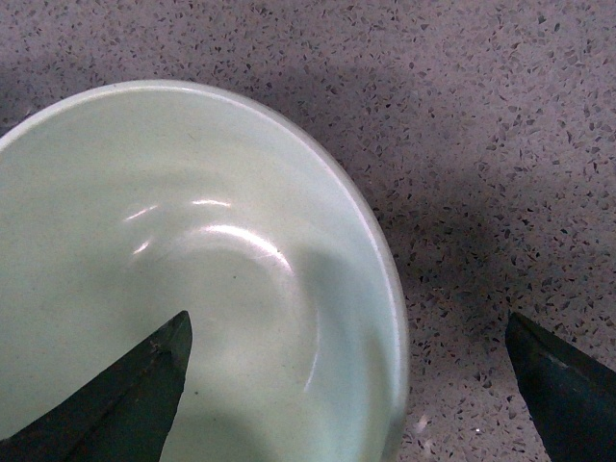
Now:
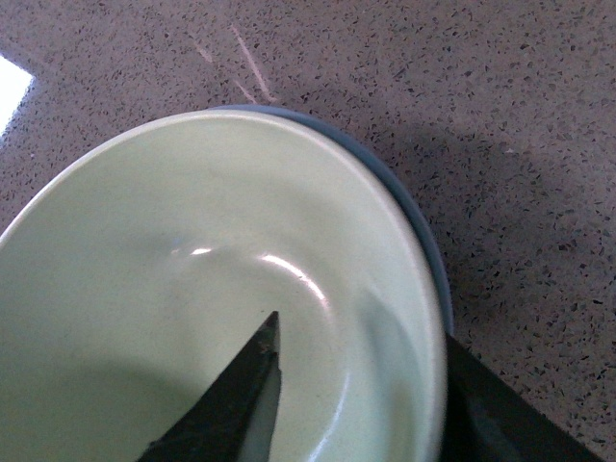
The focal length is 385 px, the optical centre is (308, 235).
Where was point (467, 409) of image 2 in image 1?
on the gripper
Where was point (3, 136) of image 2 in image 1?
out of view
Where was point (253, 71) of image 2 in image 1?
out of view
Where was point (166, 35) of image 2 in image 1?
out of view
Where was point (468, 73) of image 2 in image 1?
[32, 12]
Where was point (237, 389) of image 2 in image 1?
on the gripper
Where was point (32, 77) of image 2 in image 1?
out of view
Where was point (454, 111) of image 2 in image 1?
[30, 50]
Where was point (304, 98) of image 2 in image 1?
out of view
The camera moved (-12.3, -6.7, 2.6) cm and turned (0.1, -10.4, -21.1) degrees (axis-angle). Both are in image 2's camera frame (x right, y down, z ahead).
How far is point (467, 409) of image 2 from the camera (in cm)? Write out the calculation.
In image 1: it moves with the camera, so can't triangulate
Depth ≈ 6.8 cm
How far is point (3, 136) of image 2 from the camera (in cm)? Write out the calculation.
In image 1: out of view, so can't triangulate
Depth ≈ 25.7 cm
